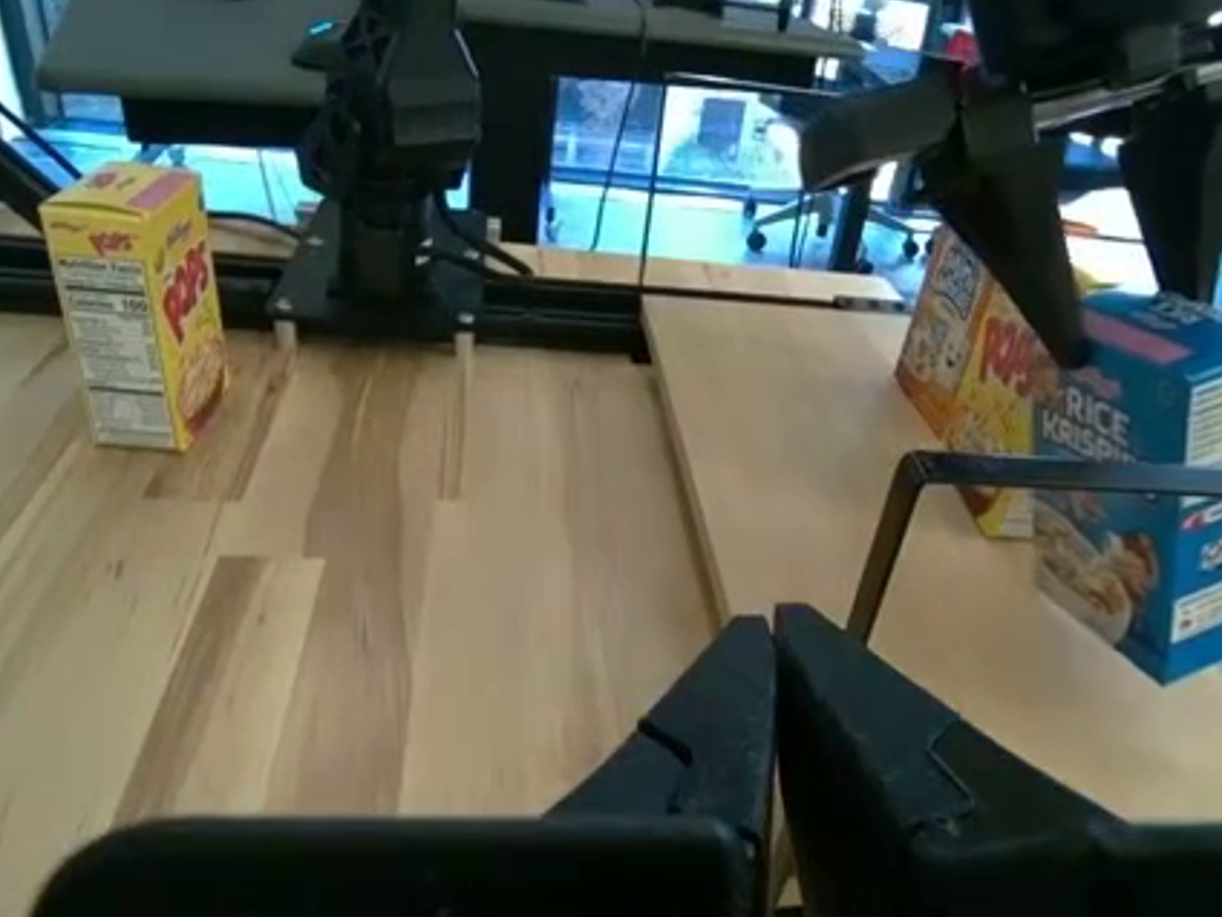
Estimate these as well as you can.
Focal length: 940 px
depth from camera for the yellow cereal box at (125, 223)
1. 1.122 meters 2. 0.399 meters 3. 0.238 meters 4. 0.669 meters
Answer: 2
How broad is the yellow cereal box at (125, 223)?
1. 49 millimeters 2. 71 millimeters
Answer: 2
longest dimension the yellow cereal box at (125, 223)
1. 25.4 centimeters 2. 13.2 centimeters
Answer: 2
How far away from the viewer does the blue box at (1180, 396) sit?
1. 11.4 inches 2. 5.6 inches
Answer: 1
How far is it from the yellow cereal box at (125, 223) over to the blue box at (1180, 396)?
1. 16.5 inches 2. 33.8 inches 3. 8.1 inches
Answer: 1
